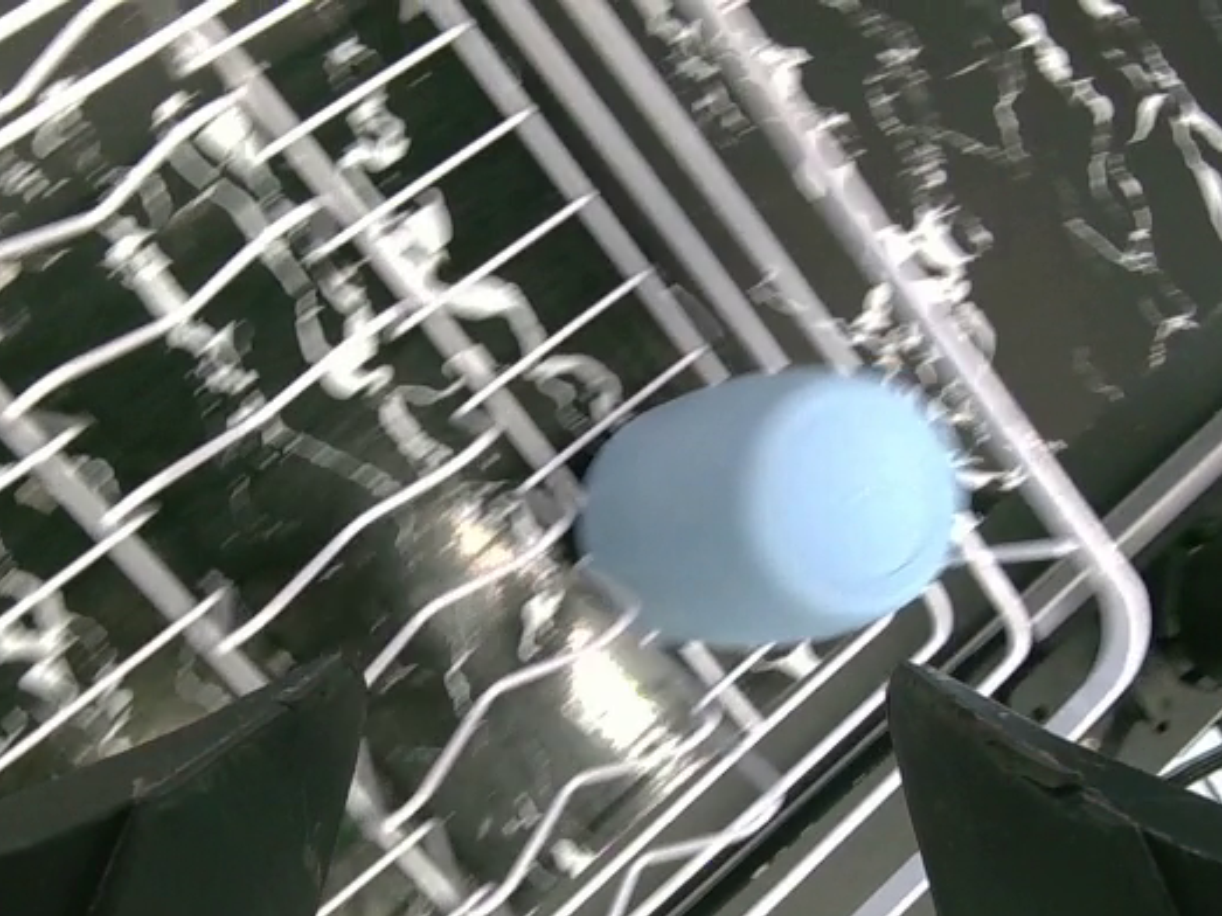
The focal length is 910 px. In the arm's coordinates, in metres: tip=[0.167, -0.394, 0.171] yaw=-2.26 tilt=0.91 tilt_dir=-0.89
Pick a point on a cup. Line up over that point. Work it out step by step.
Cup: at (765, 510)
Going straight down, the gripper lands at: (513, 636)
Error right in the image: about 0.035 m
Error up in the image: about 0.033 m
Image right, in the arm's axes = (cos(yaw), sin(yaw)) = (cos(-2.26), sin(-2.26)) = (-0.636, -0.772)
Image up, in the arm's axes = (-sin(yaw), cos(yaw)) = (0.772, -0.636)
Move = error right * image right + error up * image up = 0.035 * (-0.636, -0.772) + 0.033 * (0.772, -0.636) = (0.003, -0.048) m
Goal = tip + move = (0.167, -0.394) + (0.003, -0.048) = (0.170, -0.442) m
Distance to move = sqrt(0.003^2 + (-0.048)^2) = 0.048 m
Lined up to begin with (within 0.02 m)? 0.048 >= 0.02, so no
